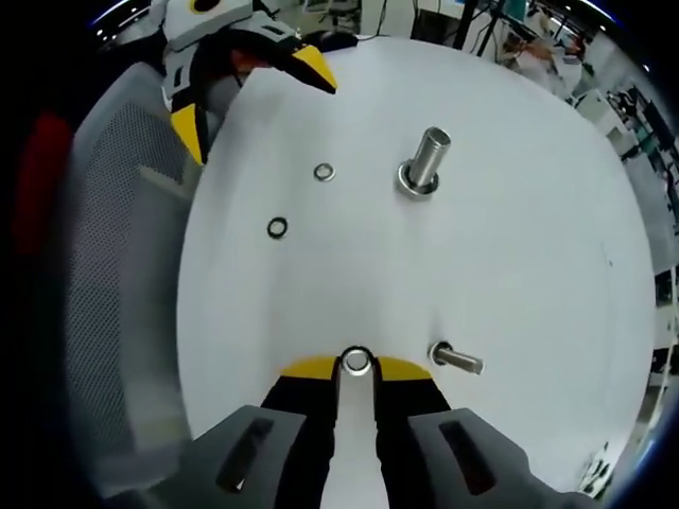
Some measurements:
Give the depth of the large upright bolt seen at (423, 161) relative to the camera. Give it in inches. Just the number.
5.8
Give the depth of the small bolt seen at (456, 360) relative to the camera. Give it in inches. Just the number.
4.6
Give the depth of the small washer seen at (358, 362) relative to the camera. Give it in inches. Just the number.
5.0
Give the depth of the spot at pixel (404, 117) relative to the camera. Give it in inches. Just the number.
8.4
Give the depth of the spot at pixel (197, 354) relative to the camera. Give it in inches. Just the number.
6.2
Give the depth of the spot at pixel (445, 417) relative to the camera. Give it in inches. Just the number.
2.0
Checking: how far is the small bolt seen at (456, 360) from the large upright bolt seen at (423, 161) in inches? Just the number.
5.4
